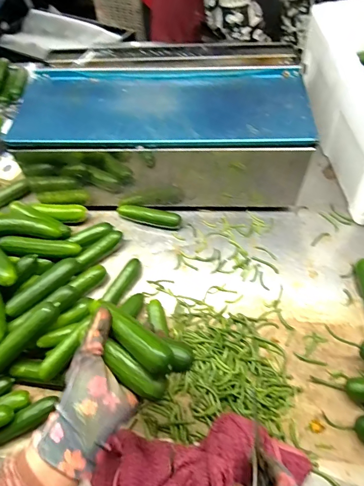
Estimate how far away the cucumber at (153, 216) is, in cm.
64.5
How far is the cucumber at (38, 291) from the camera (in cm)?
52.8
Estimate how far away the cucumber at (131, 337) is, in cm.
36.0
